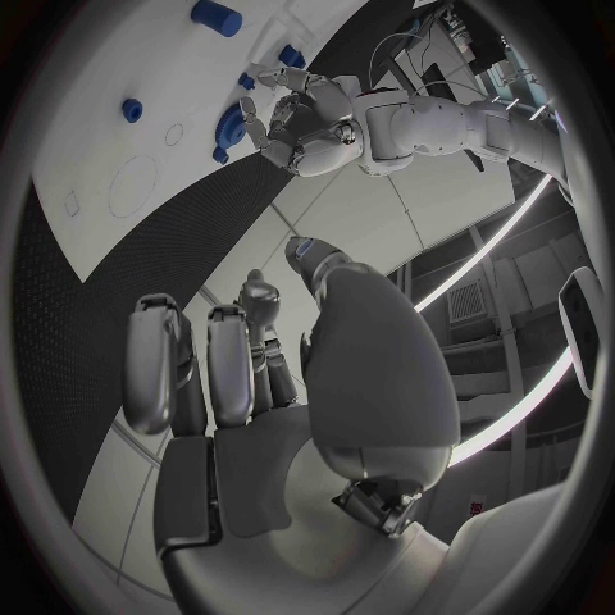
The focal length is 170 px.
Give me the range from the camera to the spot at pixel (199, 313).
~1.074 meters
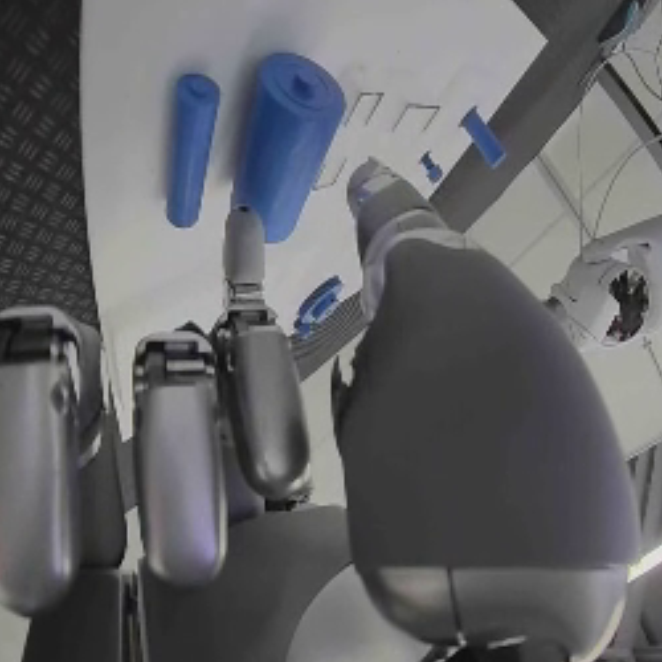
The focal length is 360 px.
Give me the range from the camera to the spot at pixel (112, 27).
~0.069 meters
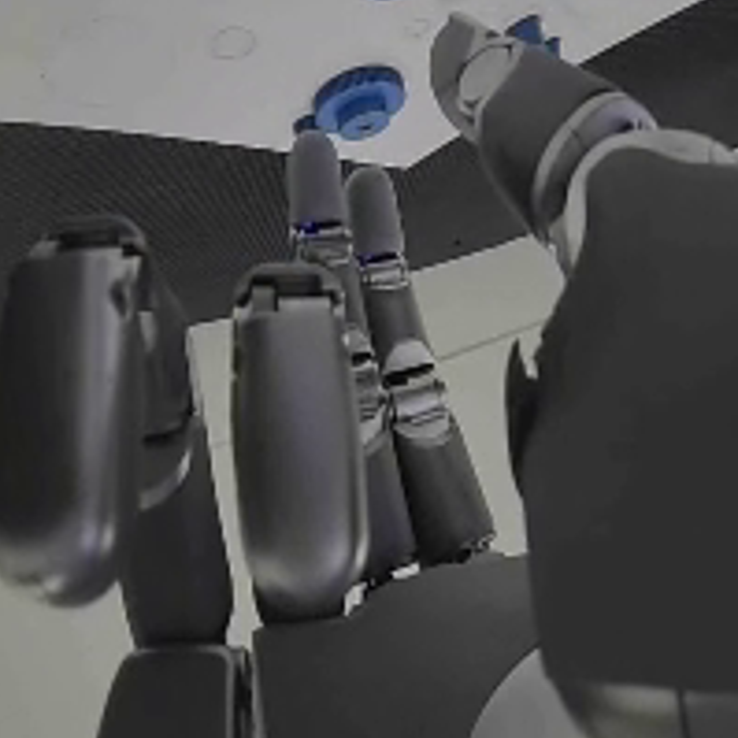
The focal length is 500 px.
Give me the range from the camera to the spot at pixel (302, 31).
~0.234 meters
